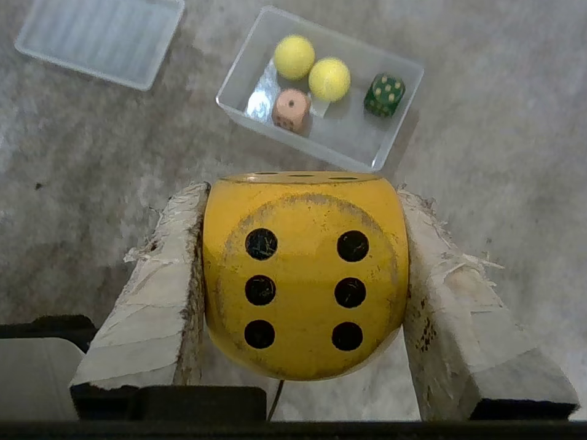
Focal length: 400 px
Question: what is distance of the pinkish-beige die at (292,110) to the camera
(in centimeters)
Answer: 60.8 centimeters

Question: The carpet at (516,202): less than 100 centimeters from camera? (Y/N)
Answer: Y

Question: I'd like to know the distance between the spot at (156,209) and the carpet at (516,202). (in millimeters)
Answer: 573 millimeters

